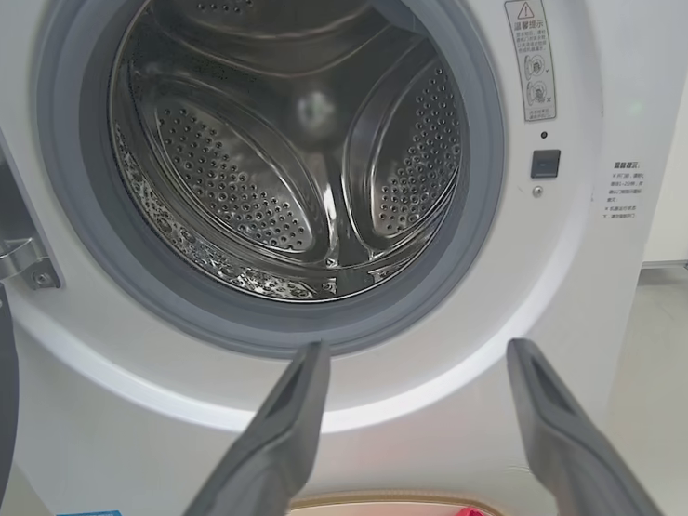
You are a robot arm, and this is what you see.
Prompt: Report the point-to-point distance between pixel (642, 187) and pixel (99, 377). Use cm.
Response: About 47.4 centimeters

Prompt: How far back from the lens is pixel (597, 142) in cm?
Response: About 31.5 centimeters

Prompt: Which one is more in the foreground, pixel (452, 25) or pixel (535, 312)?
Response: Pixel (452, 25)

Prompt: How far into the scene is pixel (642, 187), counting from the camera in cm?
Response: About 33.1 centimeters

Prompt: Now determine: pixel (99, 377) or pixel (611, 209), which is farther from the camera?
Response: Pixel (99, 377)

